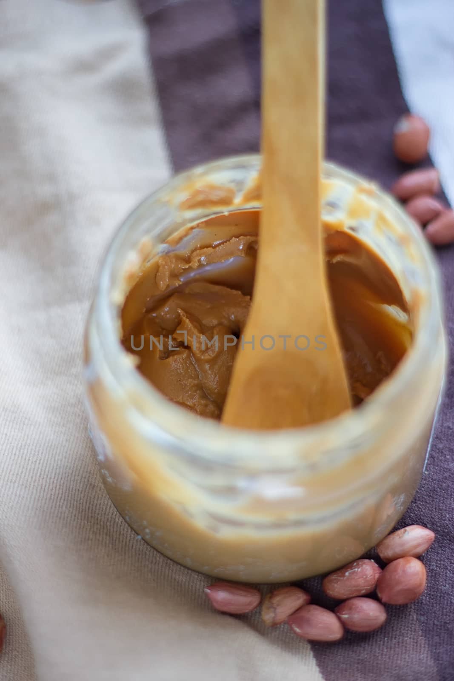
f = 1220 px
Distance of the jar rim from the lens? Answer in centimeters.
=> Approximately 23.7 centimetres.
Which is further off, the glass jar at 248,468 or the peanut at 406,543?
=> The peanut.
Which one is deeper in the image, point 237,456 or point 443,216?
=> Point 443,216.
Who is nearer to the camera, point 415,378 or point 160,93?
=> Point 415,378.
